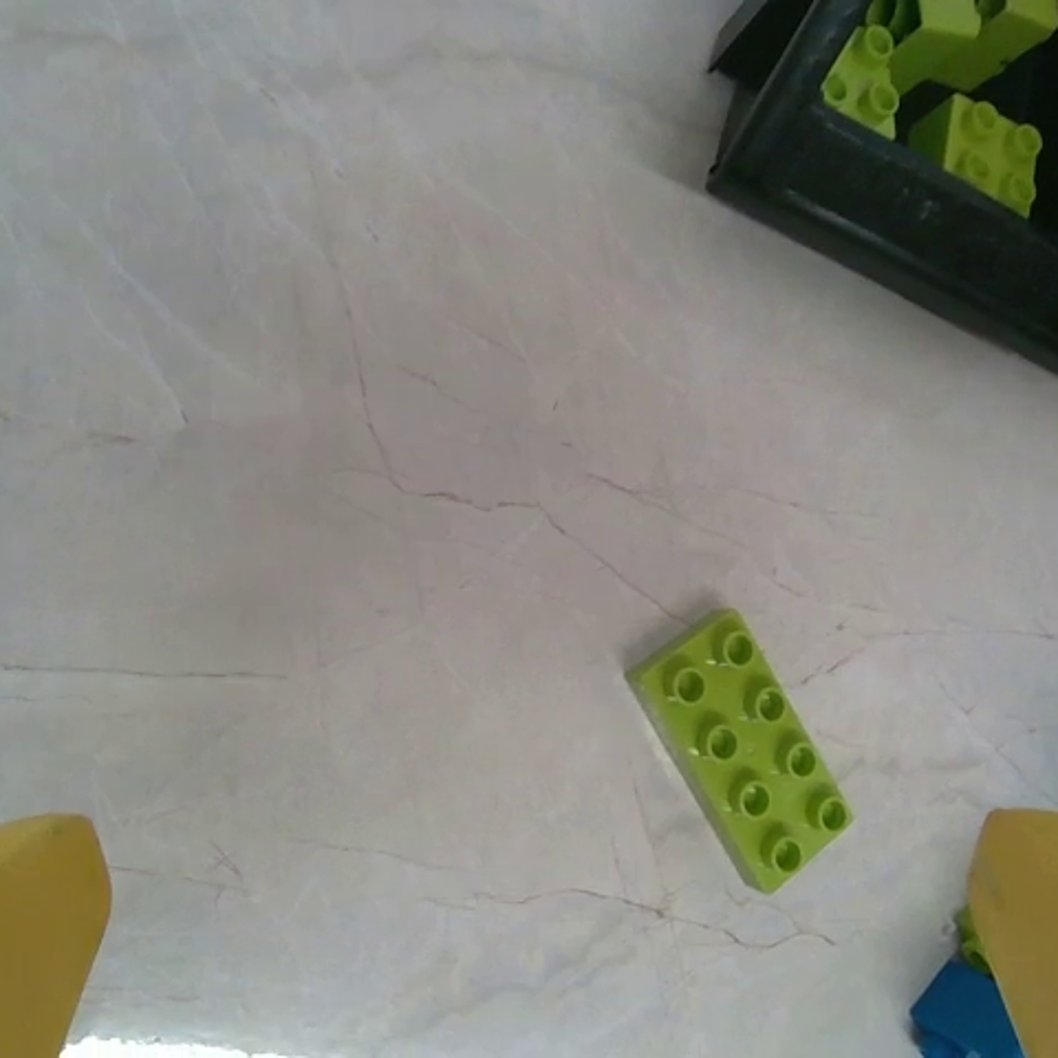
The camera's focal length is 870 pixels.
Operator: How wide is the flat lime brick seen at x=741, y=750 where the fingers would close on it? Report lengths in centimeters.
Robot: 3.3 cm
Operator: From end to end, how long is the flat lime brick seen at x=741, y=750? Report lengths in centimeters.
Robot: 6.3 cm
